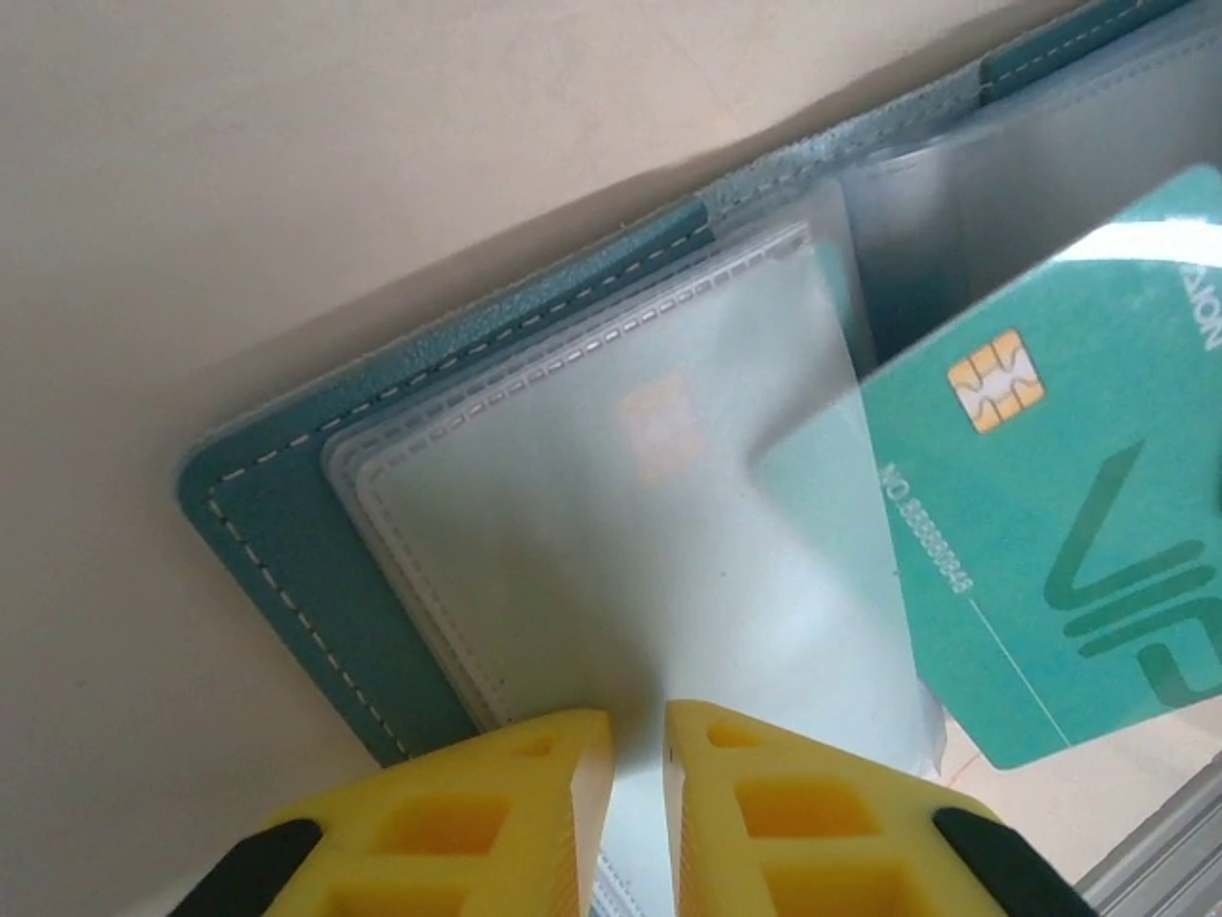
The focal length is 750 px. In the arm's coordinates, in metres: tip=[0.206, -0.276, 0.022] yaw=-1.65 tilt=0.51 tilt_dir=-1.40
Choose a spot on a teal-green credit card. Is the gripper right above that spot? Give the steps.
Teal-green credit card: pixel (1045, 434)
Going straight down, the gripper lands at: (624, 736)
Offset right in the picture ≈ 0.048 m
Offset up in the picture ≈ 0.036 m
Picture right, in the arm's axes = (cos(yaw), sin(yaw)) = (cos(-1.65), sin(-1.65)) = (-0.079, -0.997)
Picture up, in the arm's axes = (-sin(yaw), cos(yaw)) = (0.997, -0.079)
Move = offset right * picture right + offset up * picture up = 0.048 * (-0.079, -0.997) + 0.036 * (0.997, -0.079) = (0.032, -0.051) m
Target = tip + move = (0.206, -0.276) + (0.032, -0.051) = (0.238, -0.327) m
Length of the move = sqrt(0.032^2 + (-0.051)^2) = 0.060 m
Lined up (within 0.02 m)? 0.060 >= 0.02, so no
